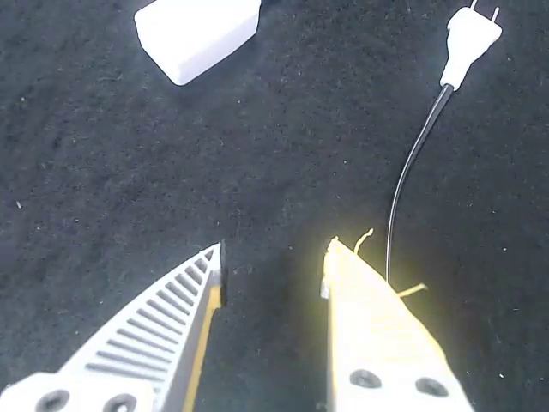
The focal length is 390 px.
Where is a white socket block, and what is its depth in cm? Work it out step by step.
Position in the image: (187, 36)
Opposite edges: (141, 42), (244, 42)
Size in pixels = 244 - 141 = 103 px
Actual size ≈ 4.6 cm
Distance = focal length × actual size / size in pixels = 390 × 4.6 / 103 = 17.4 cm
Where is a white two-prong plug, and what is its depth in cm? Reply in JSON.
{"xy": [473, 33], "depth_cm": 18.5}
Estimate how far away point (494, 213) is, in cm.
17.7
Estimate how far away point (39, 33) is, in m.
0.176
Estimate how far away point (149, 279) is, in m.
0.156
